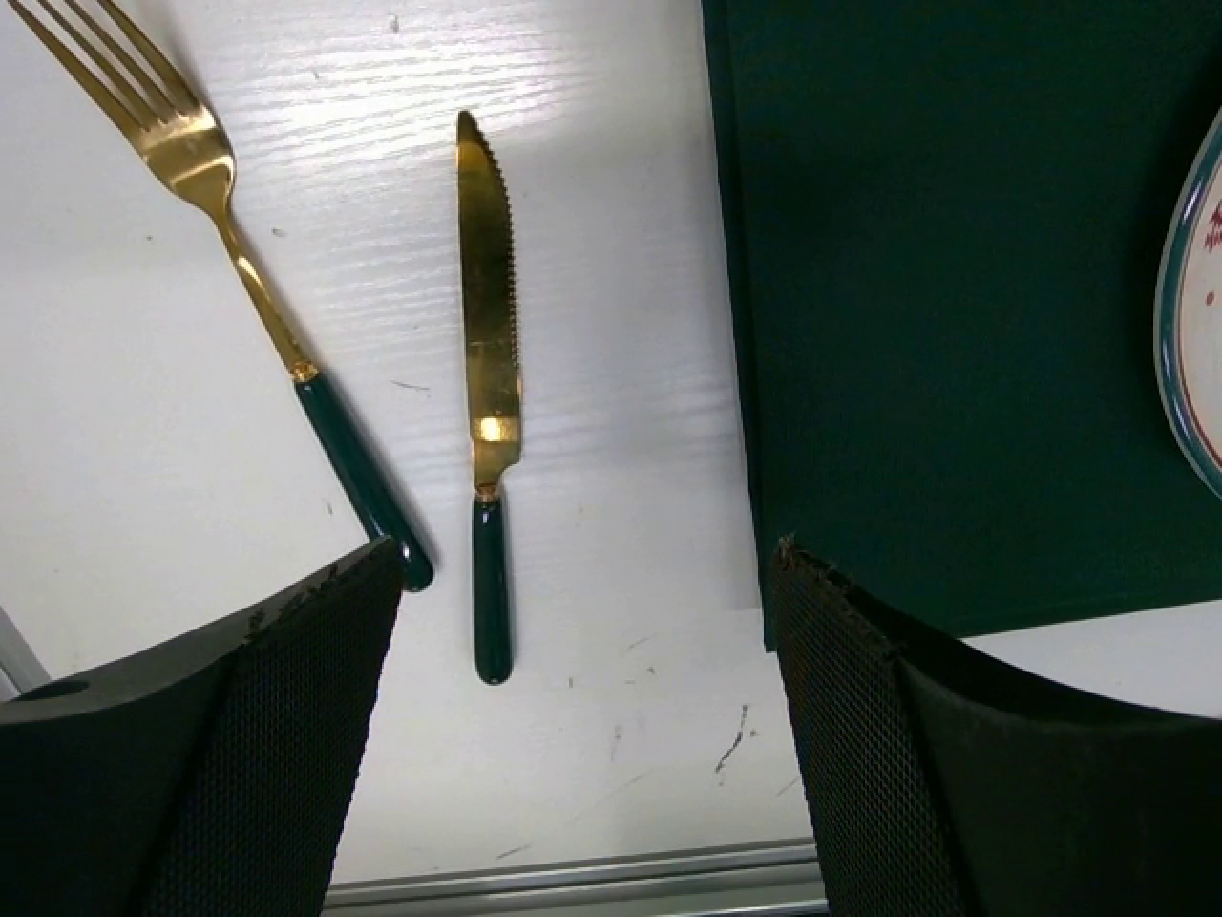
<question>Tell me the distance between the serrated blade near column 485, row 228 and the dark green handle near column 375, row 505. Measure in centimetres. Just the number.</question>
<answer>9.7</answer>
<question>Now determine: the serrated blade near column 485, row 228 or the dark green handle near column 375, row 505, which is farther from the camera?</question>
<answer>dark green handle</answer>
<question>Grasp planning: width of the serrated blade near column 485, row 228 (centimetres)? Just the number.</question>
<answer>1.5</answer>
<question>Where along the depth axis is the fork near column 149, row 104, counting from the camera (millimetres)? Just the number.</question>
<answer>192</answer>
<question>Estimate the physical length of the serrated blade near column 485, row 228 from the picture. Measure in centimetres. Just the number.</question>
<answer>10.5</answer>
